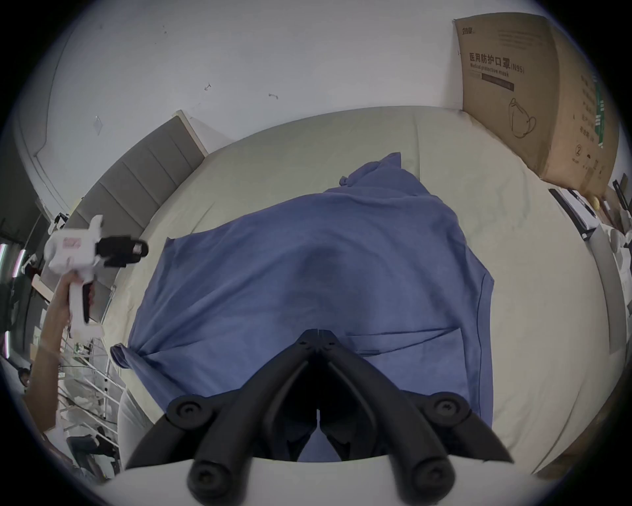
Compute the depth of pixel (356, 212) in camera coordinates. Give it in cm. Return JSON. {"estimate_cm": 23.3}
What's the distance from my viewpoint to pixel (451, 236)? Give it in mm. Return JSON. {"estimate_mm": 190}
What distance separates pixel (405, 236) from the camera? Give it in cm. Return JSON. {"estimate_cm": 20.3}
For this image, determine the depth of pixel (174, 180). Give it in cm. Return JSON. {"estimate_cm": 78.0}
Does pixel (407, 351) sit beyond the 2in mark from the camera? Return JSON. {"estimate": true}
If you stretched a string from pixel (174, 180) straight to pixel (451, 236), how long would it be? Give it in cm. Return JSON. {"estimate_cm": 116.5}
